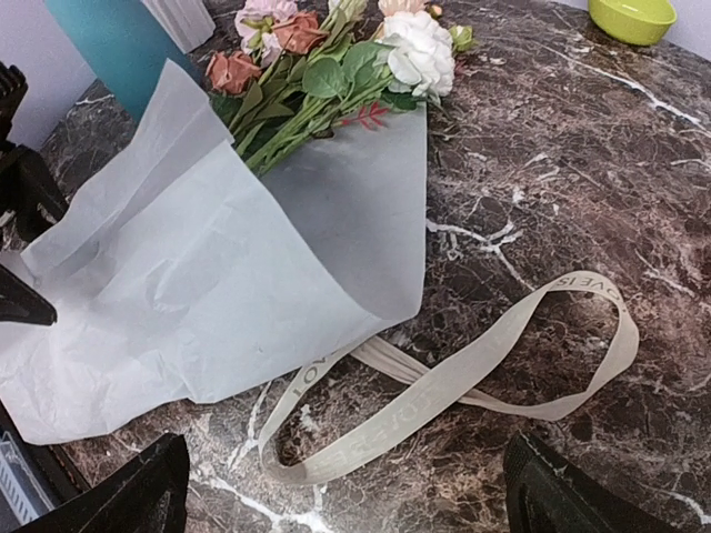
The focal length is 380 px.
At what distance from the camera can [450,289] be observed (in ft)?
0.804

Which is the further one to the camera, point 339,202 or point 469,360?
point 339,202

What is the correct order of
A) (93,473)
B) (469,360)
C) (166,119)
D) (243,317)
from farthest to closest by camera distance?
(93,473) > (469,360) > (243,317) > (166,119)

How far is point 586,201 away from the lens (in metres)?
0.245

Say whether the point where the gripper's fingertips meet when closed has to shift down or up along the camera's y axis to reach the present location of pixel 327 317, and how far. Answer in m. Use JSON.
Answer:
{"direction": "up", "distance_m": 0.028}

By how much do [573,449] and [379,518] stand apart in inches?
4.97

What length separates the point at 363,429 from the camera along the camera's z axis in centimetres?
22.1

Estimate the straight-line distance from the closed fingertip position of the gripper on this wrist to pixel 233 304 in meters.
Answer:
0.117

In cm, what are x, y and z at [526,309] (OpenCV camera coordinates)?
(11.1, 2.6, 21.5)

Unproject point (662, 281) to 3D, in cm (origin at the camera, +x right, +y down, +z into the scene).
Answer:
(22.8, 1.0, 20.7)

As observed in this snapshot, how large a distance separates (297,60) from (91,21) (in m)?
0.213

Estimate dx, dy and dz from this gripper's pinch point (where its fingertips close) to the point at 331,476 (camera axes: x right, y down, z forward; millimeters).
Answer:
(-9, 78, 118)

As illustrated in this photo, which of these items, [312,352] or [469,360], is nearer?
[312,352]

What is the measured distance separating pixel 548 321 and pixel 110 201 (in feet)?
0.883

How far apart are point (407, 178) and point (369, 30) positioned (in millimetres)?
224

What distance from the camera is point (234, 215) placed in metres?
0.176

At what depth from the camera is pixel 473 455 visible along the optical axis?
0.657ft

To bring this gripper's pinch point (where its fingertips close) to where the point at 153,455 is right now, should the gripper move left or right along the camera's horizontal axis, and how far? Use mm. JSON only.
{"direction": "left", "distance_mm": 47}

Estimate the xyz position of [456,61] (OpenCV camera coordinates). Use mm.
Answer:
(110, -205, 331)

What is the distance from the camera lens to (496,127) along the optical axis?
0.288 metres

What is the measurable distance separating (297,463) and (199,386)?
7.9 cm

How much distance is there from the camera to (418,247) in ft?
0.860

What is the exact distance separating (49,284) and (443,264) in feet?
0.835

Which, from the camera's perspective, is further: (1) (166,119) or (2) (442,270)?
(2) (442,270)

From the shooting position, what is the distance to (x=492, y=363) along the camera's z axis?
20.9cm

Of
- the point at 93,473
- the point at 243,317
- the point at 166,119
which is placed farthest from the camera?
the point at 93,473

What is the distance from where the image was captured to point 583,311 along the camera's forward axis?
21.7 centimetres
